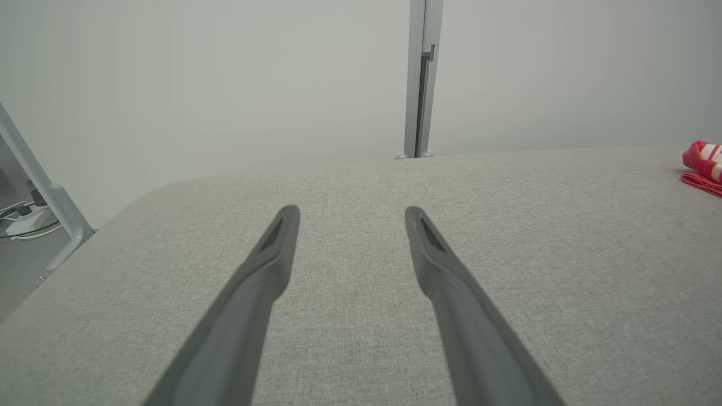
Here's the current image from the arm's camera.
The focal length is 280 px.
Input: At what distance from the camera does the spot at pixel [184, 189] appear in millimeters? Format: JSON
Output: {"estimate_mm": 435}
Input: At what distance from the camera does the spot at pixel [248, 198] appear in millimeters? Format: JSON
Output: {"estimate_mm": 377}
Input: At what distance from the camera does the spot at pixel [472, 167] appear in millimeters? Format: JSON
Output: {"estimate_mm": 405}
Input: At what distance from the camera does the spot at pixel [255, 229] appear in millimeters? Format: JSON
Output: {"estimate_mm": 311}
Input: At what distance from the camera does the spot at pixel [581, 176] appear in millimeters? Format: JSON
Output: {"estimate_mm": 359}
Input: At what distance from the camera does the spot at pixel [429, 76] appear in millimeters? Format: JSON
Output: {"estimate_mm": 647}
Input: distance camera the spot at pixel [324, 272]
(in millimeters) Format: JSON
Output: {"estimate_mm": 249}
